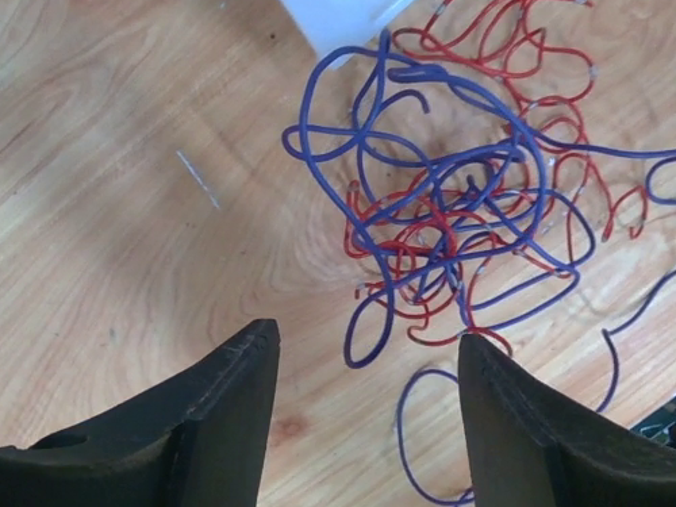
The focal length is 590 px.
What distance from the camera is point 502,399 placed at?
0.311 ft

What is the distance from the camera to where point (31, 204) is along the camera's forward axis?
185mm

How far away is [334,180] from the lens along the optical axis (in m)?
0.198

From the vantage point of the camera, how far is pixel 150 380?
0.701ft

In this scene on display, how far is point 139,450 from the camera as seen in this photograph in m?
0.069

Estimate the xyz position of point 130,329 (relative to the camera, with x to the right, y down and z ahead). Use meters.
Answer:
(-0.071, 0.026, 0.205)

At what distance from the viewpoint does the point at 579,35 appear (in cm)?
19.3

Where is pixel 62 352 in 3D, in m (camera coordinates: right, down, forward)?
(-0.094, 0.034, 0.204)

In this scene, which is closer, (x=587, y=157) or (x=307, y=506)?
(x=587, y=157)

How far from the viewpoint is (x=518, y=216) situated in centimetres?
21.4

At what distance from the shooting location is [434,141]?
198 millimetres

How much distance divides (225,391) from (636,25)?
0.607 ft

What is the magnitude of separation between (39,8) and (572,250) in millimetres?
195

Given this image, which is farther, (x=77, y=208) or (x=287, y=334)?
(x=287, y=334)

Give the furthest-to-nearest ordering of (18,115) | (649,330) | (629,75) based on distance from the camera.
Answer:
(649,330) > (629,75) > (18,115)

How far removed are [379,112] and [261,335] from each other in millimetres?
92

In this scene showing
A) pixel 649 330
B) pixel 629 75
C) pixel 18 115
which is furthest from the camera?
pixel 649 330

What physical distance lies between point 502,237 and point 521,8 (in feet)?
0.258

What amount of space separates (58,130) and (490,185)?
14.1 centimetres

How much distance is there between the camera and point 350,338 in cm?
22.1

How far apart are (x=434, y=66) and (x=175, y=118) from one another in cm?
8.4

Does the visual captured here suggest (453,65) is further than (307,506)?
No

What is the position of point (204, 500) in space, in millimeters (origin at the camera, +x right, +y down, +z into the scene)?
(-19, 36, 84)
